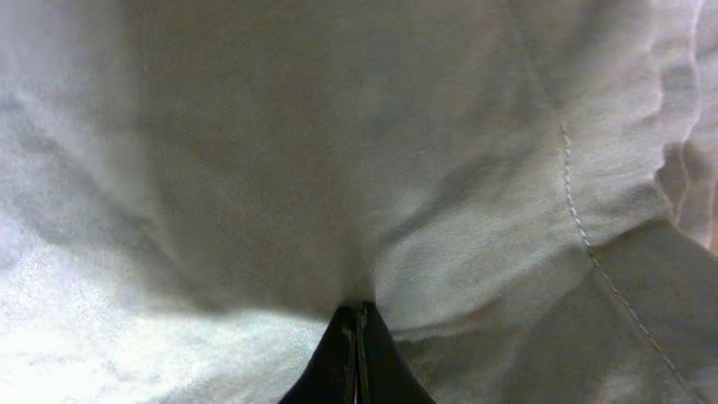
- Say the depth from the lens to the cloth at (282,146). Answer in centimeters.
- 8.7 centimeters
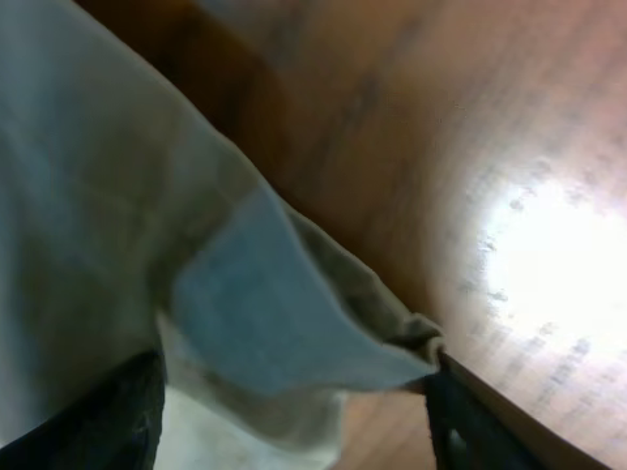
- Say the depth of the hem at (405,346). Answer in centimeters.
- 9.3 centimeters
